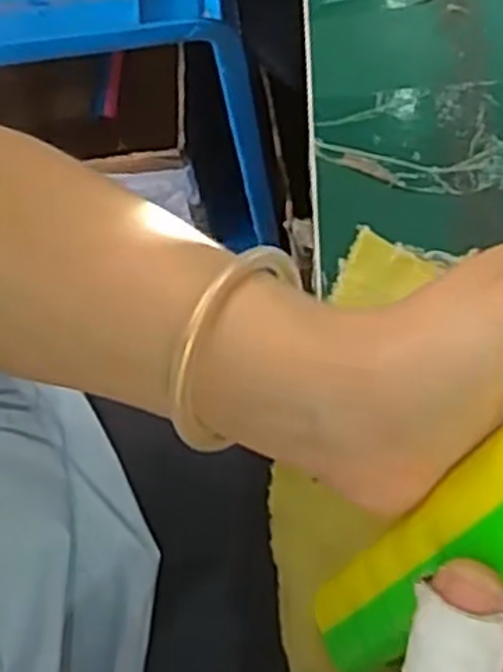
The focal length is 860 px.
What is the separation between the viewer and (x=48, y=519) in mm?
379

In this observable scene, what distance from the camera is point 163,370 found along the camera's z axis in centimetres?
25.0

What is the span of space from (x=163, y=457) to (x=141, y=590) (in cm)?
5.9

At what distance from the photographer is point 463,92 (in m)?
0.339

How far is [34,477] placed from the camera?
1.247 feet

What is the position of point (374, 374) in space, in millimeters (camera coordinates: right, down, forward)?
(28, 9, 197)

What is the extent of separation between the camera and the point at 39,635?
37.3cm

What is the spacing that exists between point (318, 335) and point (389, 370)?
0.024 meters

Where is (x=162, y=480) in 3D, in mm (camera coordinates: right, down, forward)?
(-41, 68, 416)

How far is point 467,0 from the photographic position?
351mm

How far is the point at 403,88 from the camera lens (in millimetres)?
345

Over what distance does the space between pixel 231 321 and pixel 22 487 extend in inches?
7.40

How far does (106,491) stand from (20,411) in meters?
0.056

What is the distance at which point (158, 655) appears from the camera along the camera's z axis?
1.373 ft

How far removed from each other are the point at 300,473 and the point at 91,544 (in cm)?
14.6

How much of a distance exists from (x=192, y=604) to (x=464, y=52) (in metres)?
0.278

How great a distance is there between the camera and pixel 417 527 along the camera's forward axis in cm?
21.5

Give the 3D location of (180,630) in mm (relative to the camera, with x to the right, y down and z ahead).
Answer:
(-33, 139, 419)
